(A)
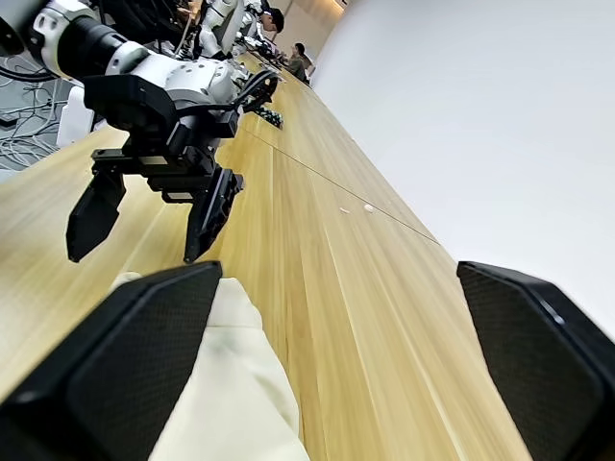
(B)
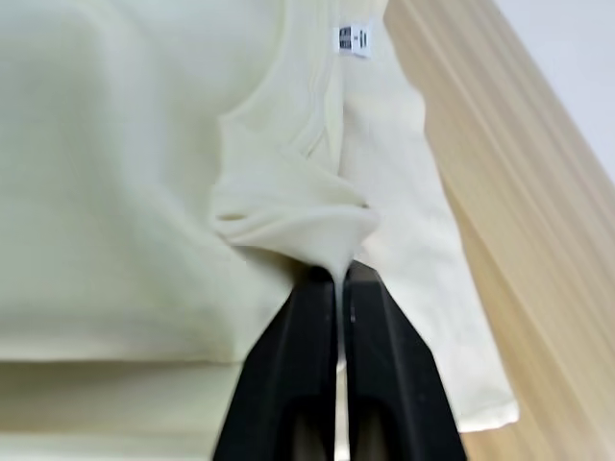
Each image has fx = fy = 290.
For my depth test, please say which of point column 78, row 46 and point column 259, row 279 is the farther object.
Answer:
point column 78, row 46
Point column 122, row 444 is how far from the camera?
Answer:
roughly 99 mm
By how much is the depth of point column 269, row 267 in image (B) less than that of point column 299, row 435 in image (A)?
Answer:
157 mm
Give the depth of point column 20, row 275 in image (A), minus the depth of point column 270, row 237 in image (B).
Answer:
158 mm
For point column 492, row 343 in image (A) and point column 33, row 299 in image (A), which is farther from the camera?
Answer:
point column 33, row 299 in image (A)
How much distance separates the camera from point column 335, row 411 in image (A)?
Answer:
roughly 285 mm
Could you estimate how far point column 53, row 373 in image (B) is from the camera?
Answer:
roughly 95 mm
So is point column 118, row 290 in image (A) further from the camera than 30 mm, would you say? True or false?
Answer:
true
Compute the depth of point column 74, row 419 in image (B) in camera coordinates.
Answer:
roughly 96 mm
